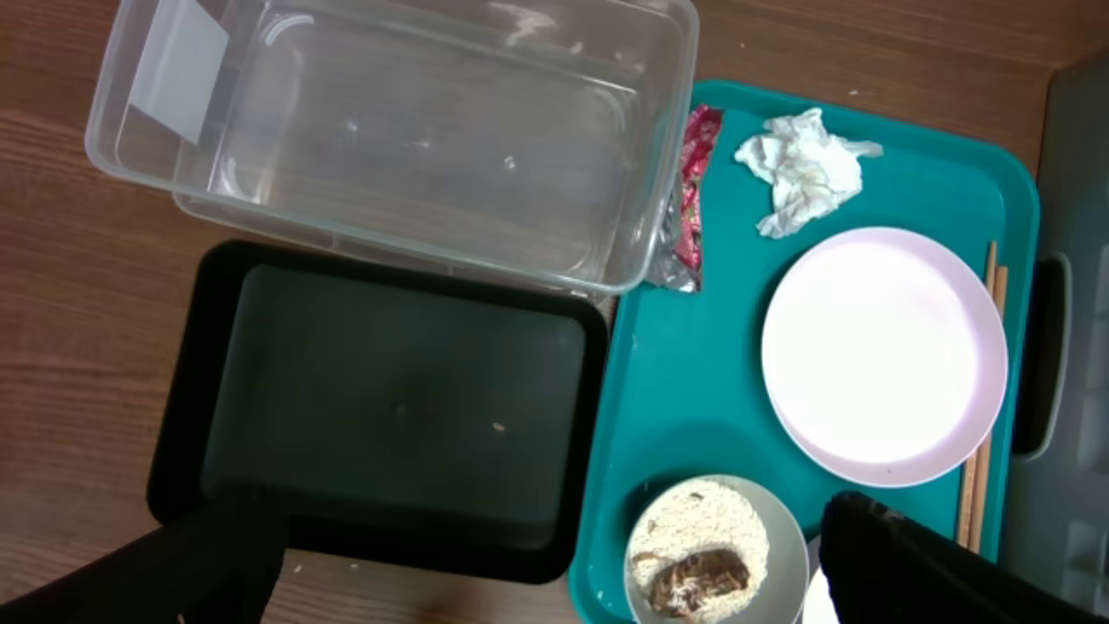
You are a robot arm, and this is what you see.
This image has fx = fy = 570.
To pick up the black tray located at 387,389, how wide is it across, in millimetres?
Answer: 275 mm
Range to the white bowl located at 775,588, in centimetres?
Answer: 38.1 cm
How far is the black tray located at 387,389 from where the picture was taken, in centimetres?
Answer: 39.7 cm
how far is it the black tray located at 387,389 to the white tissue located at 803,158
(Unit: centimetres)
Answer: 33.9 cm
